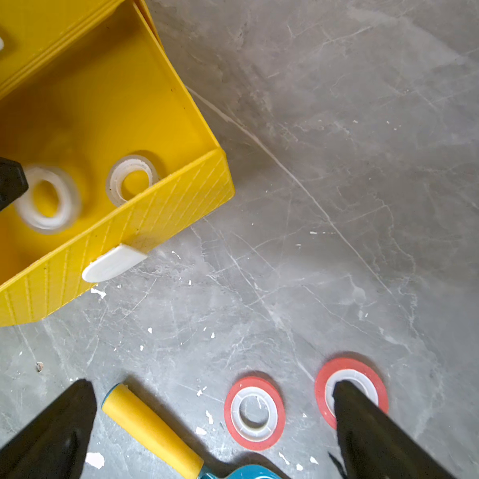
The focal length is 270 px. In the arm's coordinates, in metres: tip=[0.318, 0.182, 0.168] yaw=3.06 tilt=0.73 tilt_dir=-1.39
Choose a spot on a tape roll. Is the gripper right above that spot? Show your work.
Tape roll: pixel (254, 438)
Going straight down, the gripper lands at: (248, 343)
Error right in the image ≈ 0.003 m
Error up in the image ≈ -0.070 m
Image right, in the arm's axes = (cos(yaw), sin(yaw)) = (cos(3.06), sin(3.06)) = (-0.997, 0.082)
Image up, in the arm's axes = (-sin(yaw), cos(yaw)) = (-0.082, -0.997)
Move = error right × image right + error up × image up = 0.003 × (-0.997, 0.082) + (-0.070) × (-0.082, -0.997) = (0.003, 0.070) m
Goal = tip + move = (0.318, 0.182) + (0.003, 0.070) = (0.321, 0.252) m
Distance to move = √(0.003² + 0.070²) = 0.070 m
Lined up (within 0.02 m)? 0.070 ≥ 0.02, so no
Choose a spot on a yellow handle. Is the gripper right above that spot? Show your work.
Yellow handle: pixel (123, 406)
Going straight down, the gripper lands at: (248, 343)
Error right in the image ≈ -0.109 m
Error up in the image ≈ -0.051 m
Image right, in the arm's axes = (cos(yaw), sin(yaw)) = (cos(3.06), sin(3.06)) = (-0.997, 0.082)
Image up, in the arm's axes = (-sin(yaw), cos(yaw)) = (-0.082, -0.997)
Move = error right × image right + error up × image up = -0.109 × (-0.997, 0.082) + (-0.051) × (-0.082, -0.997) = (0.113, 0.042) m
Goal = tip + move = (0.318, 0.182) + (0.113, 0.042) = (0.431, 0.224) m
Distance to move = √(0.113² + 0.042²) = 0.121 m
Lined up (within 0.02 m)? 0.121 ≥ 0.02, so no
